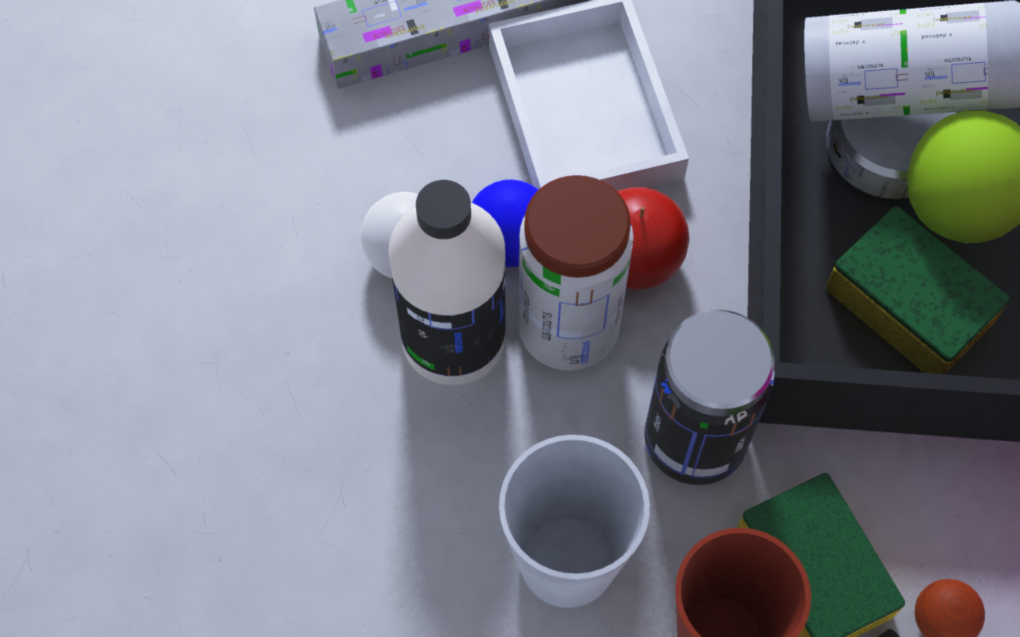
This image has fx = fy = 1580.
Of the point at (847,236) and the jar at pixel (708,396), the shallower in depth is the jar at pixel (708,396).
Of the ball at pixel (949,610) and the point at (241,254), the shallower in depth is the ball at pixel (949,610).
Of the point at (614,51) and the point at (1005,166), the shallower in depth is the point at (1005,166).
Measured from the camera, the cup at pixel (573,517) is 96 centimeters away.
The actual distance between the jar at pixel (708,396) and the ball at pixel (949,610) is close to 19 centimeters.
The distance from the point at (614,51) to the cup at pixel (573,517) is 34 centimeters.
Relative to the camera, the point at (993,103) sits at a depth of 98 centimeters.
The distance from the camera to the sponge at pixel (916,292) is 99 centimeters.
